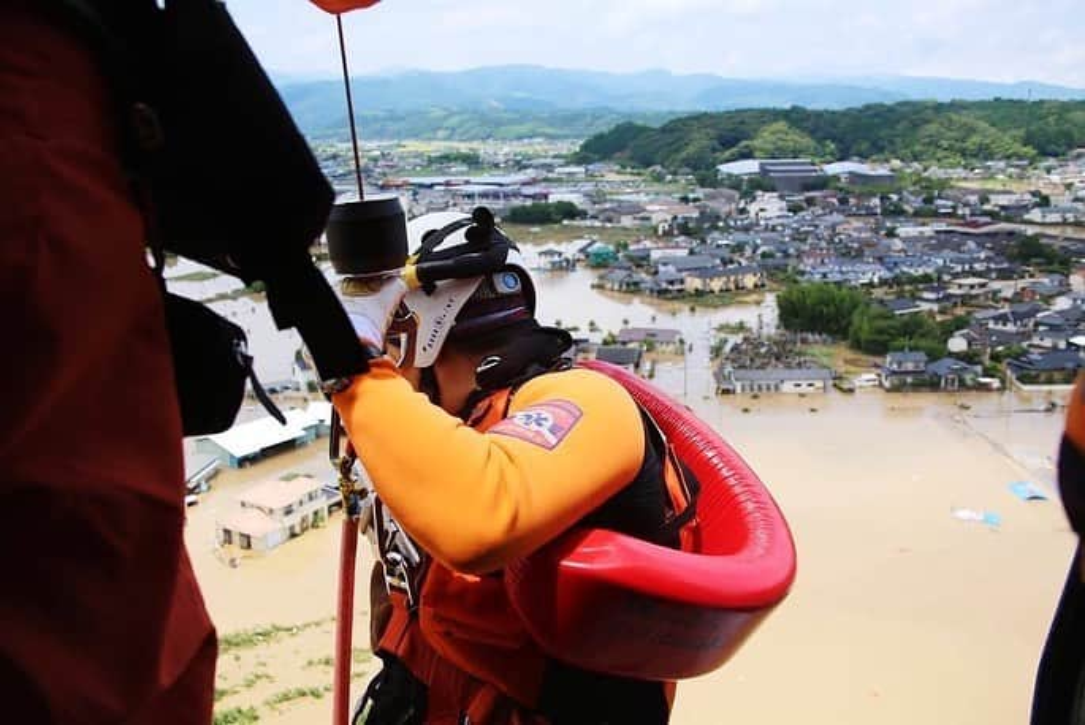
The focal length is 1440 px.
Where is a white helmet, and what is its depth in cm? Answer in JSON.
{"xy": [463, 280], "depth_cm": 235.5}
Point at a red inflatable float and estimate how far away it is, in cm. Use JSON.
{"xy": [664, 583], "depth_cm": 219.7}
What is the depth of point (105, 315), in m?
1.960
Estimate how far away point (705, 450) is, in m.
2.467
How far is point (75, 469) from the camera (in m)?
1.955
